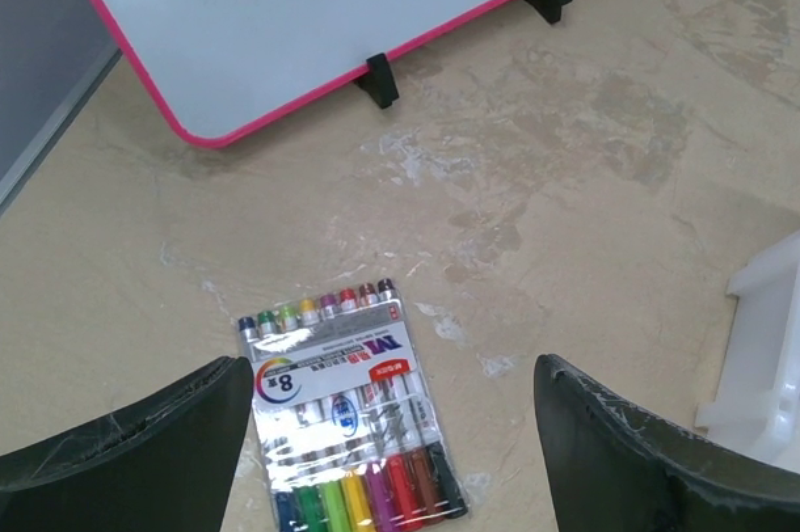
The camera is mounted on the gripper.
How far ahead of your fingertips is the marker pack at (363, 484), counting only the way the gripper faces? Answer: 1.5 inches
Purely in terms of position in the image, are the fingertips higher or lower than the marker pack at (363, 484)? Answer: higher
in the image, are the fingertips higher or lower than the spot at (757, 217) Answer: lower
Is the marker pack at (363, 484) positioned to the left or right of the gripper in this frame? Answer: left
